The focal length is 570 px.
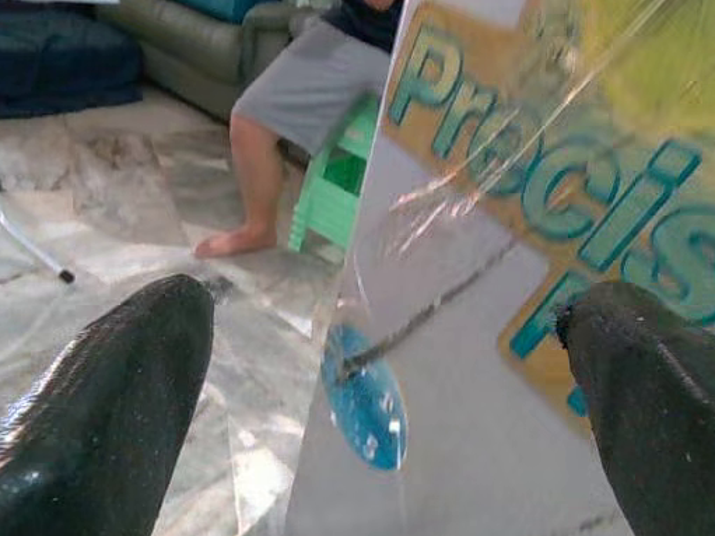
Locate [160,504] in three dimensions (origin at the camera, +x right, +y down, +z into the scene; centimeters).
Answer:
(-2.9, 3.5, 8.3)

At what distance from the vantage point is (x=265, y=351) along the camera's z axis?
1.25m

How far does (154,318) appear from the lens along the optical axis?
0.08 m

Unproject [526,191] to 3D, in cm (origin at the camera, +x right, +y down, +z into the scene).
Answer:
(5.3, -2.4, 18.1)

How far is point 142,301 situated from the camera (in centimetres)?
8.4

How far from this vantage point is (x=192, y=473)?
0.98m

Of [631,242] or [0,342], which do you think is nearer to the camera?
[631,242]

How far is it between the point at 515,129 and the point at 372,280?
0.324ft

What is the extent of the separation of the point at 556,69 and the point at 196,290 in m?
0.12

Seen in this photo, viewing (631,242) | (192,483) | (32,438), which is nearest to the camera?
(32,438)

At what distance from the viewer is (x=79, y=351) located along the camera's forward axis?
2.79 inches

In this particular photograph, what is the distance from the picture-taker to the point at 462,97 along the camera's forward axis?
0.20m

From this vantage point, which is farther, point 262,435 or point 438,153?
point 262,435

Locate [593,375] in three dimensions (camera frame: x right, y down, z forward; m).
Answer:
(0.041, 0.019, 0.099)

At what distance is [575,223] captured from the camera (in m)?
0.17

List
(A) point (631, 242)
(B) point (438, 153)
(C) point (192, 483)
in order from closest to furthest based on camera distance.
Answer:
(A) point (631, 242) → (B) point (438, 153) → (C) point (192, 483)

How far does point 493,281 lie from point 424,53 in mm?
87

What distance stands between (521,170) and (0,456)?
0.528ft

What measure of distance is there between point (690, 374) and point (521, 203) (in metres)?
0.12

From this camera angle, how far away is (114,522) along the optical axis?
0.213ft

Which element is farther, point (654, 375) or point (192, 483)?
point (192, 483)

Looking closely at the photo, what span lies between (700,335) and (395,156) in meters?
0.16

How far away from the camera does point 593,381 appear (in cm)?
9.9
